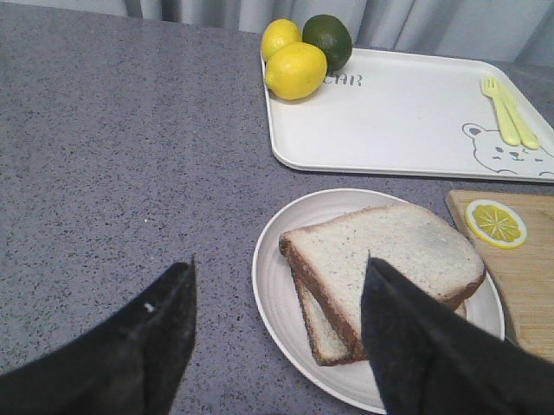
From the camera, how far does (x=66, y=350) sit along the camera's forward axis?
72mm

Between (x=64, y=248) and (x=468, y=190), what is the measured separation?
38.4cm

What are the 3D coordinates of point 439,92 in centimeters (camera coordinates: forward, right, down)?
(60.5, 22.9, -13.5)

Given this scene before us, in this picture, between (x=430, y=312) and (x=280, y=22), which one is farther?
(x=280, y=22)

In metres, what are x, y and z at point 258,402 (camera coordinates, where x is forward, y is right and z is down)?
(0.285, -0.013, 0.143)

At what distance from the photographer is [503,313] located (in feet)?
1.110

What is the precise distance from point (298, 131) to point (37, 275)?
296 millimetres

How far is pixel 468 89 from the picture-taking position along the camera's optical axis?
2.038 feet

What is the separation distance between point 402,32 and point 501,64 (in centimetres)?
17.4

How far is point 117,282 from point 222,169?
15.3 centimetres

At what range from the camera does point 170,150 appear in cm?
44.0

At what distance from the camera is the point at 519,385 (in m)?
0.064

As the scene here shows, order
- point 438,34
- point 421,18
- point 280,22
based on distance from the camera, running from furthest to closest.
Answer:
1. point 438,34
2. point 421,18
3. point 280,22

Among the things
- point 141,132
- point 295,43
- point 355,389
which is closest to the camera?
point 355,389

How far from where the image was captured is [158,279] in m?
0.098

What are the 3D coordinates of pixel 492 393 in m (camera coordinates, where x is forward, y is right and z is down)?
(0.064, 0.032, 0.031)

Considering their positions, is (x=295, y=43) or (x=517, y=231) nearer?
(x=517, y=231)

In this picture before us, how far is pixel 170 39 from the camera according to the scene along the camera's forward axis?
1.958ft

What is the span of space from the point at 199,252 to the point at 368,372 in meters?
0.161

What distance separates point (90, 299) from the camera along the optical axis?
0.316 m

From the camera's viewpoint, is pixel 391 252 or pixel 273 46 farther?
pixel 273 46

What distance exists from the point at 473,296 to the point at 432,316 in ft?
1.013

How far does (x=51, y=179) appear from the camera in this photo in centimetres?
38.9
